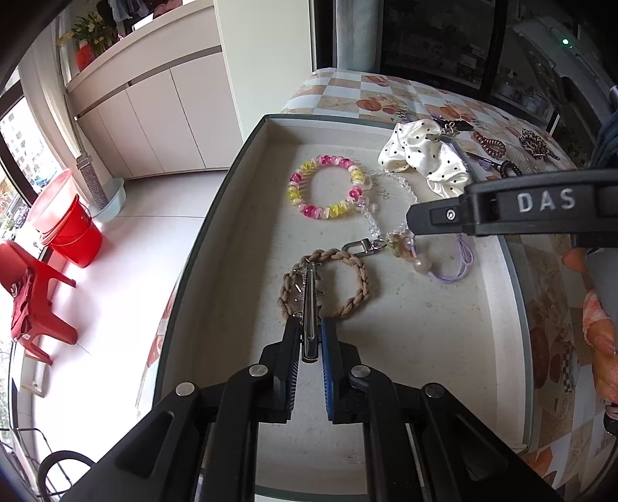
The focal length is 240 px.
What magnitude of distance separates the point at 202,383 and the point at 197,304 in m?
0.048

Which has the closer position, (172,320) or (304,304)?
(172,320)

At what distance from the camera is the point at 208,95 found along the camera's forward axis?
667mm

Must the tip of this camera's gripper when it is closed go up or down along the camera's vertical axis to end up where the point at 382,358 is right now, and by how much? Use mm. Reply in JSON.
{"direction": "down", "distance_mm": 20}

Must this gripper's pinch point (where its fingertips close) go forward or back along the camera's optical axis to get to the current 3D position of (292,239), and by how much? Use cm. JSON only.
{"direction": "forward", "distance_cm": 3.7}

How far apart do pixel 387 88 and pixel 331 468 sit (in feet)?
1.844

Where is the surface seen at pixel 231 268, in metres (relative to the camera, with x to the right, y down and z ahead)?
(-0.055, 0.003, 0.157)

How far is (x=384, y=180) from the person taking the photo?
0.200m

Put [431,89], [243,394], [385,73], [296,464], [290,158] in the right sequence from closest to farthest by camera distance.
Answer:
[243,394] < [296,464] < [290,158] < [431,89] < [385,73]

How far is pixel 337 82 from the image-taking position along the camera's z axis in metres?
0.372

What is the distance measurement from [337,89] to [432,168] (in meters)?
0.303

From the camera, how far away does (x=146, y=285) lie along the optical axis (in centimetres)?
80.2

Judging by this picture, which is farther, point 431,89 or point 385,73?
point 385,73

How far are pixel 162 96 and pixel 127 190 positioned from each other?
2.511ft

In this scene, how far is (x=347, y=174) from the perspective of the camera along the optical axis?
0.202 m

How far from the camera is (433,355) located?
0.126 m

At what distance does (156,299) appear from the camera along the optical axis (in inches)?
30.37

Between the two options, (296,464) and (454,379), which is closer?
(296,464)

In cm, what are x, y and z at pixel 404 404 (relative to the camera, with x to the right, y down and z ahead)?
(3.1, 4.7, 6.5)

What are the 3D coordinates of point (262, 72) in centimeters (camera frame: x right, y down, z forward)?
(-14.1, -54.3, 50.3)

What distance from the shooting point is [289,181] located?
0.608 ft

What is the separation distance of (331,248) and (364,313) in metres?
0.048

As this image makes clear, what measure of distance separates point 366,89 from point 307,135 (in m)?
0.259

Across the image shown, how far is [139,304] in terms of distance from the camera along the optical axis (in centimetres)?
76.2

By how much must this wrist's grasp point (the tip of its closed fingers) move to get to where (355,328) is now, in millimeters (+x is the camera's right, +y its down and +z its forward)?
(26, 3, 5)

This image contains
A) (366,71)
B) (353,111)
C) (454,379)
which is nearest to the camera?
(454,379)

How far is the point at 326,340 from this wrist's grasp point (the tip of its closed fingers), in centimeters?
3.0
